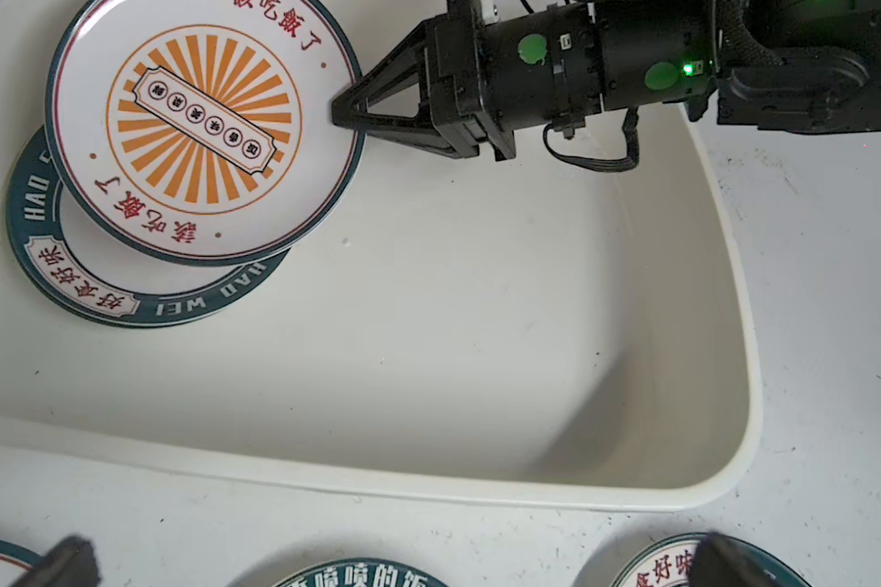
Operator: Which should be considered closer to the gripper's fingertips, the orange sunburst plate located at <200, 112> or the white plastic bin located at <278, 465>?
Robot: white plastic bin
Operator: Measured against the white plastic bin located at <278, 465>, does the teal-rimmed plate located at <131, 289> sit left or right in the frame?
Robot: left
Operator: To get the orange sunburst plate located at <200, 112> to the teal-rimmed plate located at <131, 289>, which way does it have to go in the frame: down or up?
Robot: down
